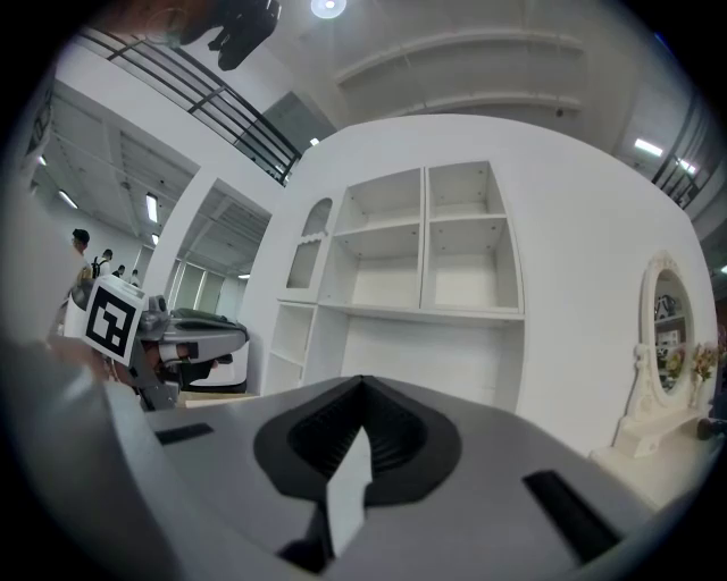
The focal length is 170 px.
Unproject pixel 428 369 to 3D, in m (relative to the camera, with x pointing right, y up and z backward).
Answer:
(0.253, -0.315, -0.629)

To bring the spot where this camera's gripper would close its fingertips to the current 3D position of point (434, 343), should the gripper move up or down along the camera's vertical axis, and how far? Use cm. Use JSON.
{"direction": "down", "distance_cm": 15.9}

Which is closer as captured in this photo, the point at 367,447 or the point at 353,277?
the point at 367,447

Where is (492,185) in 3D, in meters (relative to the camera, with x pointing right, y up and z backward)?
(0.502, 0.420, -0.522)

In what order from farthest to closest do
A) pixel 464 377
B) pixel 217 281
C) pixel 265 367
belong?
pixel 217 281
pixel 265 367
pixel 464 377

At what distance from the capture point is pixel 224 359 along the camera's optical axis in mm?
819

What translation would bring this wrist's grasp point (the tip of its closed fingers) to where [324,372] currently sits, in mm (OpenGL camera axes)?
(-177, -309, -597)

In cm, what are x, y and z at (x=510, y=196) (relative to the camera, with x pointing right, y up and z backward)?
(71.6, 46.7, -63.0)

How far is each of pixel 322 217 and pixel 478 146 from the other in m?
1.111

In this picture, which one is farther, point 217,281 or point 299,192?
point 217,281

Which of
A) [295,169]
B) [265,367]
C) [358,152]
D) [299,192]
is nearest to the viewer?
[265,367]

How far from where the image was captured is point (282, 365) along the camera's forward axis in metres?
0.797

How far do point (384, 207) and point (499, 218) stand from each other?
62.8cm

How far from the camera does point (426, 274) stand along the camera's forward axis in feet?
1.633

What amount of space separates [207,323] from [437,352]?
2.314 feet

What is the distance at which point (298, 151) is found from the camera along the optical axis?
7.108 feet

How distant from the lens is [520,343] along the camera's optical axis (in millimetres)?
341

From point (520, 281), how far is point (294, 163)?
3029 millimetres

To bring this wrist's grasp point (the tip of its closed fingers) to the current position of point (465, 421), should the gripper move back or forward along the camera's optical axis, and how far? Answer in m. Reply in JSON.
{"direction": "back", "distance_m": 0.053}

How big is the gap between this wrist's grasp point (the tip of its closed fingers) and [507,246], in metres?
0.597

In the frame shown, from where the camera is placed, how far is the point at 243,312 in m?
1.433

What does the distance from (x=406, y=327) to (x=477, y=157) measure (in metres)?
1.104

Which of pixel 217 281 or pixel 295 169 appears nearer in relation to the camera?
pixel 295 169

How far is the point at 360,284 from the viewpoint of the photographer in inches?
35.31

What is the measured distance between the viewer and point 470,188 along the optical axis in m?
0.657

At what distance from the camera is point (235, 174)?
4.508ft

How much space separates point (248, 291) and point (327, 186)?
4.126ft
